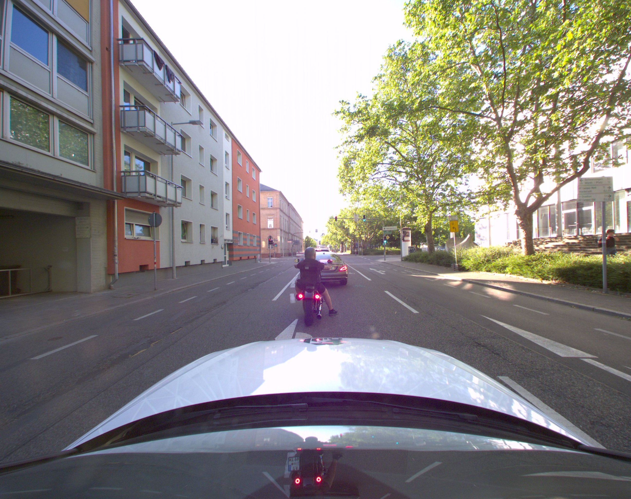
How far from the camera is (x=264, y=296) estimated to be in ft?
25.9

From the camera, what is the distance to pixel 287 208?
198ft

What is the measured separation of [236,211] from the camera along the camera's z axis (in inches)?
918

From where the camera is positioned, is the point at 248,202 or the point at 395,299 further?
the point at 248,202

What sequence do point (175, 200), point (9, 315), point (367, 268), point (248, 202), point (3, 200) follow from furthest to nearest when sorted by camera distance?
point (248, 202), point (367, 268), point (175, 200), point (3, 200), point (9, 315)

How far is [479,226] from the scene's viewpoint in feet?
108

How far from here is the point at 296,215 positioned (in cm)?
7595

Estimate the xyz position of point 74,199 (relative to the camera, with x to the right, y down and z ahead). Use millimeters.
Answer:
(-8650, -1690, 8308)

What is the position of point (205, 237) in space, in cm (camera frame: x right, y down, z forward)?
(-828, -77, 1712)

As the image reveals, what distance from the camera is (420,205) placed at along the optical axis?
67.4 feet

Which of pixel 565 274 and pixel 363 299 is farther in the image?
pixel 565 274

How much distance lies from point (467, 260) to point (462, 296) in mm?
8006

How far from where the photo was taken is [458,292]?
832 centimetres

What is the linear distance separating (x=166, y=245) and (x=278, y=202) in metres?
37.0

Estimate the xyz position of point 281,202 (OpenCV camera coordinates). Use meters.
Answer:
(-8.32, -9.89, 51.52)

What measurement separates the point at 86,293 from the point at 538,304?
48.8 ft

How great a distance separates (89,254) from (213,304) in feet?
19.3

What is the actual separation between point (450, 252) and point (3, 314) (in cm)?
2020

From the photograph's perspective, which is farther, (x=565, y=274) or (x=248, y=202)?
(x=248, y=202)

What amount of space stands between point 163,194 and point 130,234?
2.37 meters

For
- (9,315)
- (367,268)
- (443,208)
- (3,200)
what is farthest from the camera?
(443,208)

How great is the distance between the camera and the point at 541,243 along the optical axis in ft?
59.4

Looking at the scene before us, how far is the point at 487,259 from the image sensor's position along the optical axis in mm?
12889
